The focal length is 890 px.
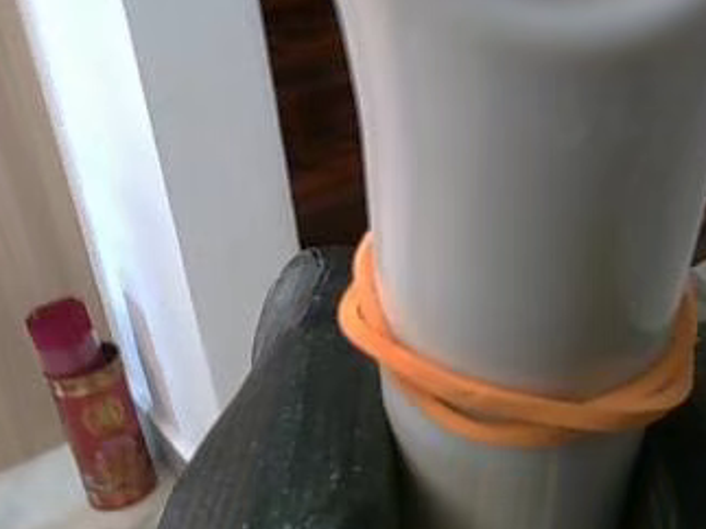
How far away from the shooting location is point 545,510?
0.064 metres

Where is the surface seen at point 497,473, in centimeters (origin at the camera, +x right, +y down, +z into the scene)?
(1.0, 1.5, 6.2)

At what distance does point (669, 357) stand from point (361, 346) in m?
0.022

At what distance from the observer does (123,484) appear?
128.4 centimetres

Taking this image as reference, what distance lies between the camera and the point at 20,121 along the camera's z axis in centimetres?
126.5

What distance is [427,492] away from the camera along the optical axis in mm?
66

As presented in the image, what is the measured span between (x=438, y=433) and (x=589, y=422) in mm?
10

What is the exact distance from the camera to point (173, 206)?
959mm

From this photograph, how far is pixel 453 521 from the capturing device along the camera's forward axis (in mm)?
67

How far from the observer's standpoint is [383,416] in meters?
0.067

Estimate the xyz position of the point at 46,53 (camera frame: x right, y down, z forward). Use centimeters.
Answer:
(-38.7, -27.0, 115.4)

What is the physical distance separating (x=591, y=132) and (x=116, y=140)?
3.320 ft

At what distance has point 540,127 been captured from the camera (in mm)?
62

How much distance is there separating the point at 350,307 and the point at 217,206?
3.058 feet

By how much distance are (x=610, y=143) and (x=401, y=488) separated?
3.0 centimetres

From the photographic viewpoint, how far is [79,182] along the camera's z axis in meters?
1.249

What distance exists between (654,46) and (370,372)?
0.032 metres

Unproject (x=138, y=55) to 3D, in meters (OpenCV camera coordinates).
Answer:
(-0.211, -0.208, 0.895)
